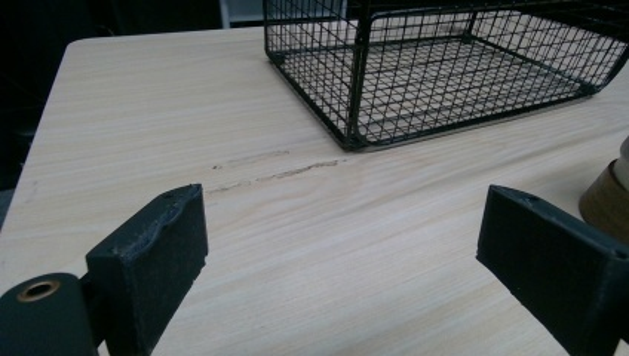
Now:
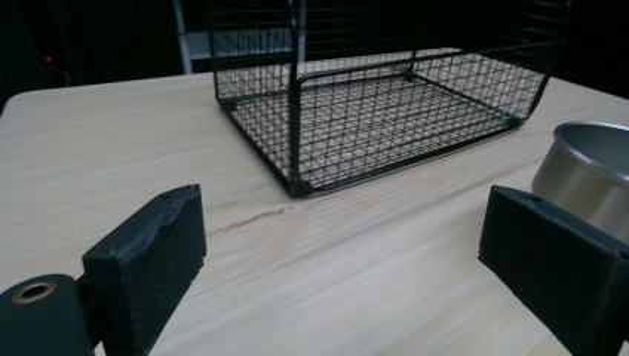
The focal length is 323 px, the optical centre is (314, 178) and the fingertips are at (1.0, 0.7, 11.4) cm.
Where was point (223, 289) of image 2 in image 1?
[279, 232]
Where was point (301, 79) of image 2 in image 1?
[372, 17]
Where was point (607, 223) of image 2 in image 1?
out of view
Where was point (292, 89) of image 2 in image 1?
[362, 29]
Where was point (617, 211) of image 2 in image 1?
out of view
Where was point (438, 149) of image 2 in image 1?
[501, 112]
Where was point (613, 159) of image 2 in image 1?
out of view
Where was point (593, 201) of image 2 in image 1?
out of view
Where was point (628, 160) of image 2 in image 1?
out of view
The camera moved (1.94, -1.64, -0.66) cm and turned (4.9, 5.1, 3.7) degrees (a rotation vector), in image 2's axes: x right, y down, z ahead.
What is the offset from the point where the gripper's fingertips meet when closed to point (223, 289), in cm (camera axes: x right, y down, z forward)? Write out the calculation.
In image 1: (279, 232)
Lens distortion: small
Corrected for the turn = (279, 232) rotated by (-4.9, -5.1, -3.7) degrees = (253, 265)
Shift in x = 253 − 223 = 30 px
Pixels from centre = 253 − 314 = -61 px
Depth = (focal length × move right − pixels from centre × move ahead) ÷ shift = (323 × 1.94 − (-61) × (-0.66)) ÷ 30 = (626.62 − 40.26) ÷ 30 = 586.36 ÷ 30 = 19.5 cm
Right of the camera = (x − centre x) × depth ÷ focal length = (223 − 314) × 19.5 ÷ 323 = -5.5 cm
Down from the camera = (y − centre y) × depth ÷ focal length = (289 − 178) × 19.5 ÷ 323 = 6.7 cm
From the fingertips = (right, down, depth) − fingertips = (-5.5, 6.7, 19.5) − (1.0, 0.7, 11.4) = (-6.5, 6.0, 8.1) cm
Between the fingers? no
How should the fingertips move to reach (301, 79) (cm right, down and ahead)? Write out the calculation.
In image 1: (372, 17)
Lens distortion: small
Corrected for the turn = (372, 17) rotated by (-4.9, -5.1, -3.7) degrees = (332, 49)
Shift in x = 332 − 301 = 31 px
Pixels from centre = 332 − 314 = 18 px
Depth = (focal length × move right − pixels from centre × move ahead) ÷ shift = (323 × 1.94 − 18 × (-0.66)) ÷ 31 = (626.62 − (-11.88)) ÷ 31 = 638.5 ÷ 31 = 20.6 cm
Right of the camera = (x − centre x) × depth ÷ focal length = (301 − 314) × 20.6 ÷ 323 = -0.8 cm
Down from the camera = (y − centre y) × depth ÷ focal length = (79 − 178) × 20.6 ÷ 323 = -6.3 cm
From the fingertips = (right, down, depth) − fingertips = (-0.8, -6.3, 20.6) − (1.0, 0.7, 11.4) = (-1.8, -7.0, 9.2) cm
Between the fingers? no
